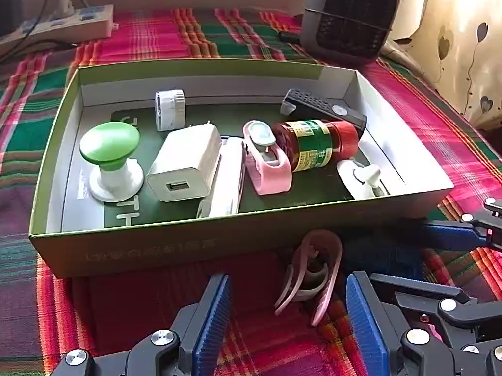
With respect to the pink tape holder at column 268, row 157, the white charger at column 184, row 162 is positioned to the left in the frame.
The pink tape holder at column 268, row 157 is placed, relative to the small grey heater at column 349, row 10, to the left in this shot.
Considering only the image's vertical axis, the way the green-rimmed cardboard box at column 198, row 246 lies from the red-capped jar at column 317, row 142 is down.
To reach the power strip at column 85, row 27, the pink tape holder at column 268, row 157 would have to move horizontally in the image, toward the left.
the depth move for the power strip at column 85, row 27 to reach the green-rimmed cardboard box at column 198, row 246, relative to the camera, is closer
